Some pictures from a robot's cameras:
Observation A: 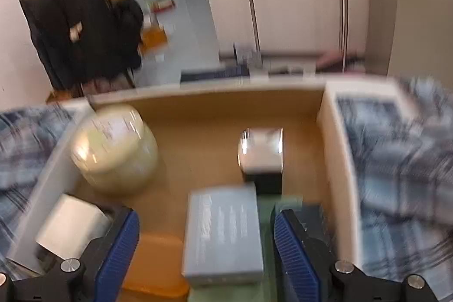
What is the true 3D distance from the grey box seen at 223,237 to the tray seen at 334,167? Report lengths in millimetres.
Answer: 93 mm
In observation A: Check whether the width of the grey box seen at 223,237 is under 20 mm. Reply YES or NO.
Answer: NO
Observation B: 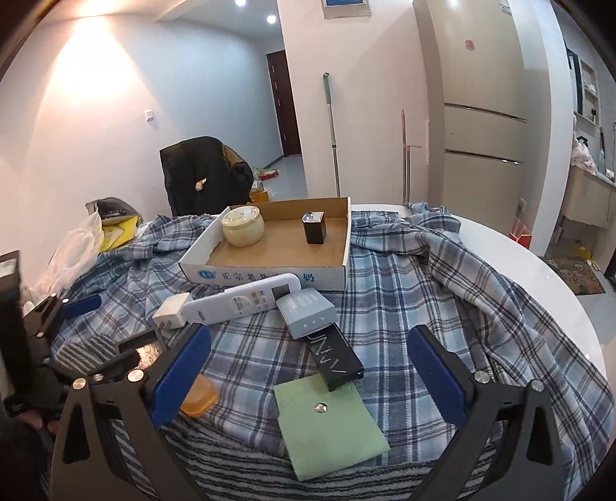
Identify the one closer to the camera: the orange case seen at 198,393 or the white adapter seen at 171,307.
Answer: The orange case
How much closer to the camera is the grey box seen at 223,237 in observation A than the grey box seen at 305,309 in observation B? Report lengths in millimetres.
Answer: 73 mm
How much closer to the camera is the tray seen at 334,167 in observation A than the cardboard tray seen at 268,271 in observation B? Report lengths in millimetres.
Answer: 105 mm
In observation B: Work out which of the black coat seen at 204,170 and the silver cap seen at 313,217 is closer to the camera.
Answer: The silver cap
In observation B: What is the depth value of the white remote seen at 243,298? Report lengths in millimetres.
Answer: 259 mm
